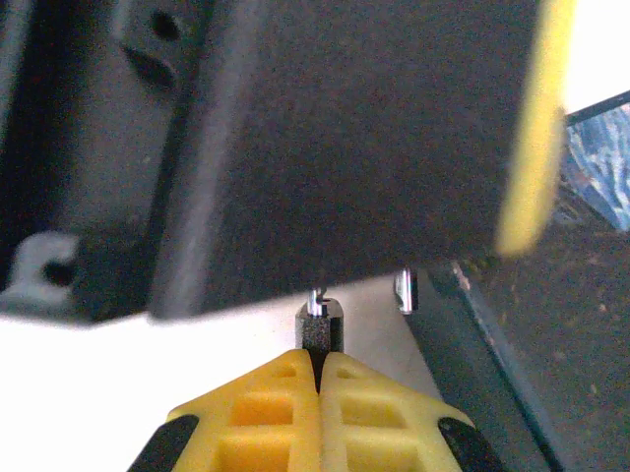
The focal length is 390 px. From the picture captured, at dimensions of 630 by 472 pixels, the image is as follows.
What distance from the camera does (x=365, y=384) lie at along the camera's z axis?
0.246 ft

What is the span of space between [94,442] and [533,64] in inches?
6.55

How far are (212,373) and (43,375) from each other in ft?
0.213

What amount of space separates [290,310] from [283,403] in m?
0.073

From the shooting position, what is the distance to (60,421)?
139mm

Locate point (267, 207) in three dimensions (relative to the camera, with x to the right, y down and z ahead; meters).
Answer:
(-0.004, -0.002, 0.034)

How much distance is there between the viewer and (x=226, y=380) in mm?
139

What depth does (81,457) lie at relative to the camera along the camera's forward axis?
0.135 m

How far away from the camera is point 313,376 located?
3.10 inches

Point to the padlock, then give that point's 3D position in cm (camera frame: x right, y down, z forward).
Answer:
[320,329], at (0.2, 2.3, 9.4)

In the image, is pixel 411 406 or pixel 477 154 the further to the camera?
pixel 411 406

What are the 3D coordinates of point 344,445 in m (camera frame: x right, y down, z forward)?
(0.005, 0.031, 0.057)

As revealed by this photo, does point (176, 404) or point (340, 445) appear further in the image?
point (176, 404)

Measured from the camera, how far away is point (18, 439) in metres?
0.138

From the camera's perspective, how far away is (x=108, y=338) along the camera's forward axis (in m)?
0.147

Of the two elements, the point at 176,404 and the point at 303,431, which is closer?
the point at 303,431

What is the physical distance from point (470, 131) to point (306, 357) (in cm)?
6.3

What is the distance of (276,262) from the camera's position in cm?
3.4
